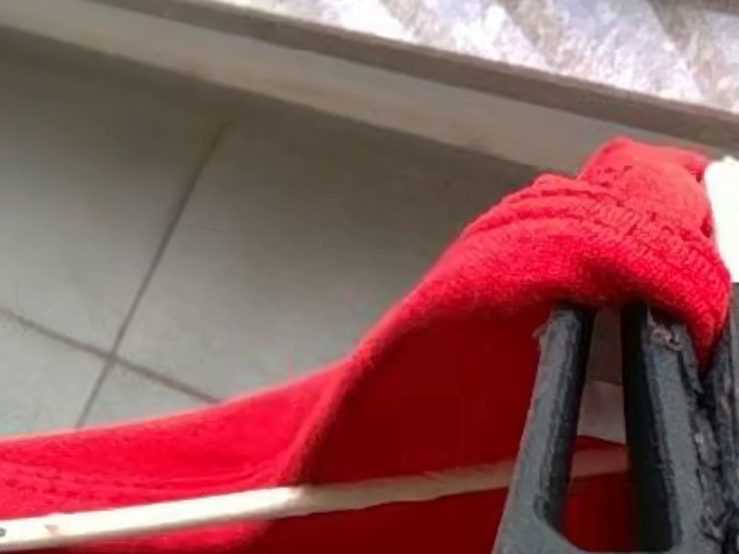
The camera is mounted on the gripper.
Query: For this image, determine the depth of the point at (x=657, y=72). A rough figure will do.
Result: roughly 580 millimetres
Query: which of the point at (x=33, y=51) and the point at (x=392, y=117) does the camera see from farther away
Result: the point at (x=33, y=51)
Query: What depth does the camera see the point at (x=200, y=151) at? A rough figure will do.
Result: roughly 1130 millimetres
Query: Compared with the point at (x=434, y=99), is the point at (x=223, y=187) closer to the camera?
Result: no
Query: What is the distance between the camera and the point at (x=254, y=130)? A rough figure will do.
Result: roughly 1105 millimetres
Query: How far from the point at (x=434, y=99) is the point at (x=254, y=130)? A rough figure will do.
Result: roughly 310 millimetres
